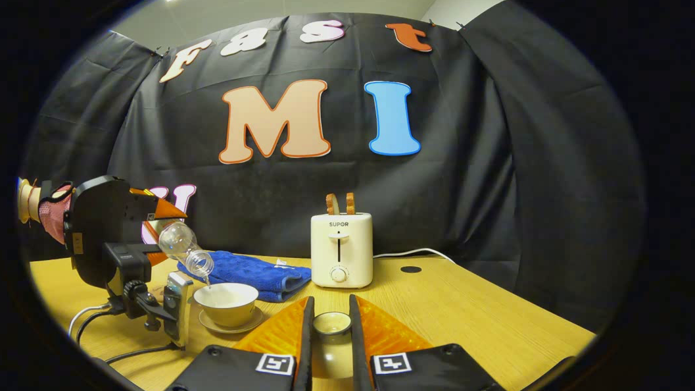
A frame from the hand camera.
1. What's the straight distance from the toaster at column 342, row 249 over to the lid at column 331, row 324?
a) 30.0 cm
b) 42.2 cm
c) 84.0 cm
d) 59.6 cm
a
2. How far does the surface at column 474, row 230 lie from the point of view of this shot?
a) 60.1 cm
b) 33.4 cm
a
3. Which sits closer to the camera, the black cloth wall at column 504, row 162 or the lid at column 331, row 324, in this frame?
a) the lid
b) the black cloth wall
a
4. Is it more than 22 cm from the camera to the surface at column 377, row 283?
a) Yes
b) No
a
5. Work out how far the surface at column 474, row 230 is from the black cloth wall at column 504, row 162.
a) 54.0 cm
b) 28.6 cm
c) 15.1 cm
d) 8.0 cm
b
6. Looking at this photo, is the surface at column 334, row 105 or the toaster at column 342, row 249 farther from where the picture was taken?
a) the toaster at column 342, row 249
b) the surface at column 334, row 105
b
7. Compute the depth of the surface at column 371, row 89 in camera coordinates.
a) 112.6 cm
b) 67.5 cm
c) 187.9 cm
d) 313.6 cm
b
